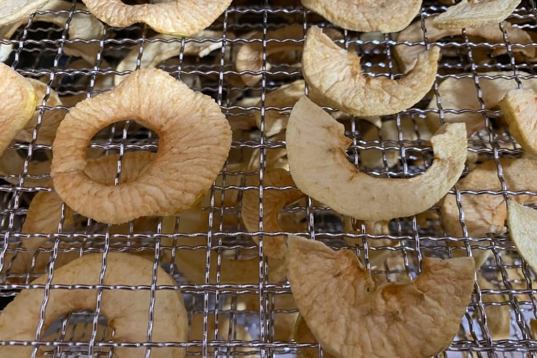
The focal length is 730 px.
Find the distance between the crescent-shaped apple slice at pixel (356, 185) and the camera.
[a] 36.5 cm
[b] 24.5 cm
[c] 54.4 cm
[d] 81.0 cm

[b] 24.5 cm

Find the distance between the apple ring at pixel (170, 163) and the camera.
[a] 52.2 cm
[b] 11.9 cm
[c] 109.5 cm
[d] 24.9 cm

[d] 24.9 cm

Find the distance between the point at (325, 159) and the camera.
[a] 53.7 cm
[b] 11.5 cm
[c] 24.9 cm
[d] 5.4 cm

[c] 24.9 cm

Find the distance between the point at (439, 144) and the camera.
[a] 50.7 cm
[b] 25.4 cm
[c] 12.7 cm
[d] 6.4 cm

[b] 25.4 cm

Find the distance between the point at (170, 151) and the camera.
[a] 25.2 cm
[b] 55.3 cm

[a] 25.2 cm

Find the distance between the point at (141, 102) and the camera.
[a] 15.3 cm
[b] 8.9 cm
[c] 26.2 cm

[c] 26.2 cm

